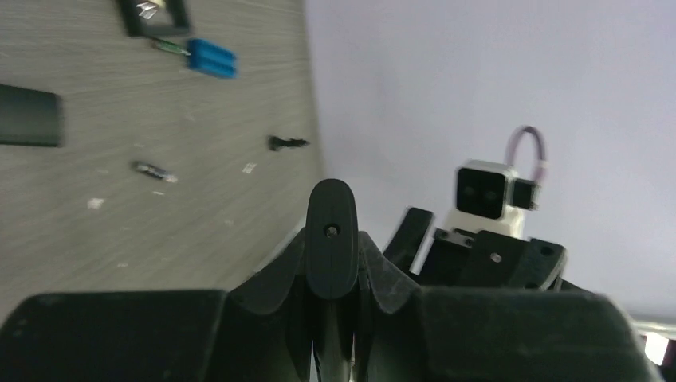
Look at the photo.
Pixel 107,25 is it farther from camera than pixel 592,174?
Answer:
no
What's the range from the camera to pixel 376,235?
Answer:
845 mm
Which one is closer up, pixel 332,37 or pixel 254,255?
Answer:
pixel 254,255
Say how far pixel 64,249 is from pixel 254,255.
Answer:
277 mm
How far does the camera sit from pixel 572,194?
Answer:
683 mm
